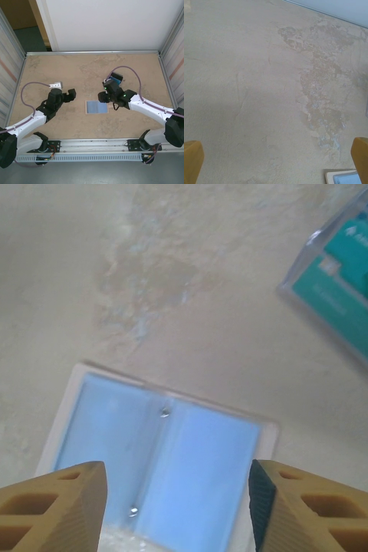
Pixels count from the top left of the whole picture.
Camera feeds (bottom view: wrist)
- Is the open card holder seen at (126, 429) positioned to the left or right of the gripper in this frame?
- For the open card holder seen at (126, 429), it's left.
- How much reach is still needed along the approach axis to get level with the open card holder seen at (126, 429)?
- Around 11.0 centimeters to go.
